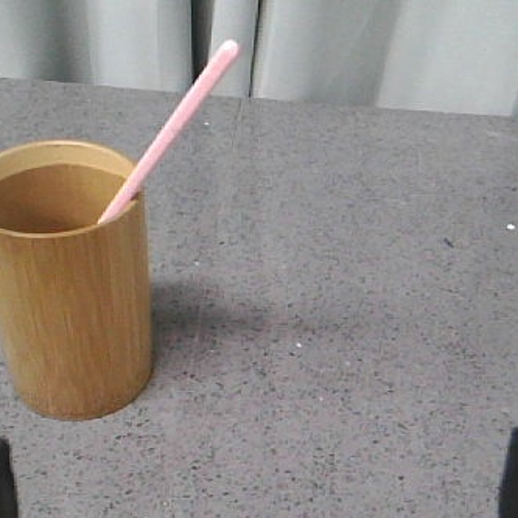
- Robot, how far forward along the gripper's pointing direction is the holder at (x=64, y=301) from your fingertips in cm? Round it.
- 23 cm
- For alignment with the holder at (x=64, y=301), what lateral step should the arm take in cm? Round it.
- left by 9 cm
